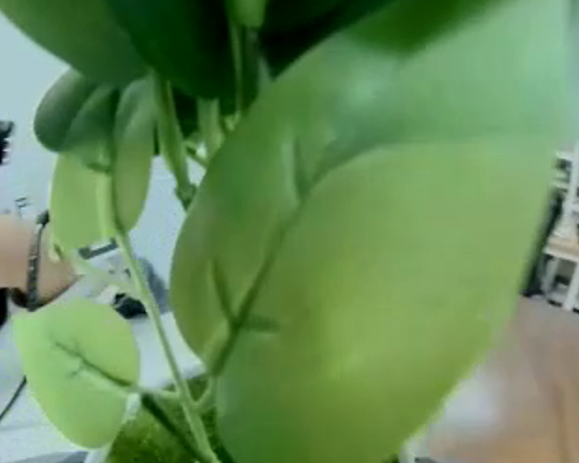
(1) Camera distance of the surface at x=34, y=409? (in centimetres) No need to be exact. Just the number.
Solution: 18
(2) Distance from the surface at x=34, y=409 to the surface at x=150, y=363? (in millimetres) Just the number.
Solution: 146
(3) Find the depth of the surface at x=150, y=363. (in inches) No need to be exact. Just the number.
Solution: 11
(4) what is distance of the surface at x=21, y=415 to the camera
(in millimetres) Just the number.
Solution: 172
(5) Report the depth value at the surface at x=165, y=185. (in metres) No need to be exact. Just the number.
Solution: 0.47
